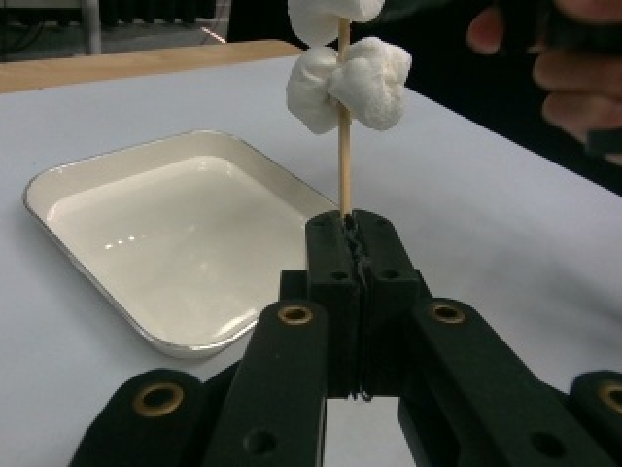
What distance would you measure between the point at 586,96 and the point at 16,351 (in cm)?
27.5

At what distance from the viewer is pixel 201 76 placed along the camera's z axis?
0.42 meters

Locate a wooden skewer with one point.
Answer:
(343, 154)

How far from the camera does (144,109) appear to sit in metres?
0.35

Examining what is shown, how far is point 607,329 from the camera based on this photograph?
0.29 meters

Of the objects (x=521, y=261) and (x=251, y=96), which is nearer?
(x=521, y=261)

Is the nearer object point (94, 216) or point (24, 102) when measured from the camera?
point (94, 216)

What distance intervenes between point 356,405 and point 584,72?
0.18 metres

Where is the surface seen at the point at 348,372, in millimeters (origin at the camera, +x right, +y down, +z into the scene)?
(7, 26, 80)

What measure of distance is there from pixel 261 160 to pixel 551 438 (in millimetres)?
273

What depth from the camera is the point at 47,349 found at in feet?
0.58

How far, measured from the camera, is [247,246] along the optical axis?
25.5cm

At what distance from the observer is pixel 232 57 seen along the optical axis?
530mm

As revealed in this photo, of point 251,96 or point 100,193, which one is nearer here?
point 100,193

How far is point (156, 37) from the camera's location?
6.760ft

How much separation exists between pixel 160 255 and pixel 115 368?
70 millimetres

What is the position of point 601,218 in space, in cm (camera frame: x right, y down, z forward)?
(28.5, -1.4, 41.5)

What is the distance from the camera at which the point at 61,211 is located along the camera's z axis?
9.34 inches
